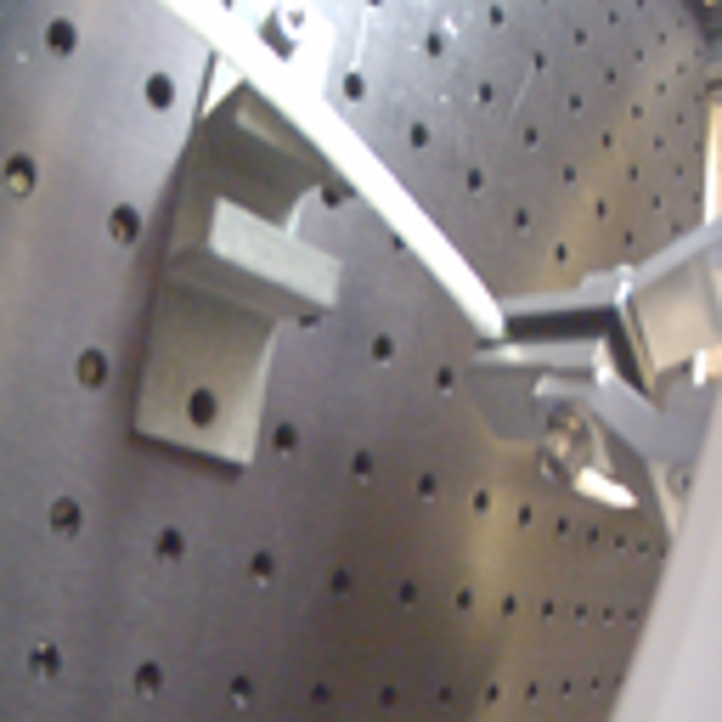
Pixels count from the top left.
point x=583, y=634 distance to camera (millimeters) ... 229
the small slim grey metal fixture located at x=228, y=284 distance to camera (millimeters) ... 119
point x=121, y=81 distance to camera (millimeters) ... 117
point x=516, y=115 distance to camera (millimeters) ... 193
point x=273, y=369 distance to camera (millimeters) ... 142
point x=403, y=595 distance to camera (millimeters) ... 178
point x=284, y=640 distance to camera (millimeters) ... 146
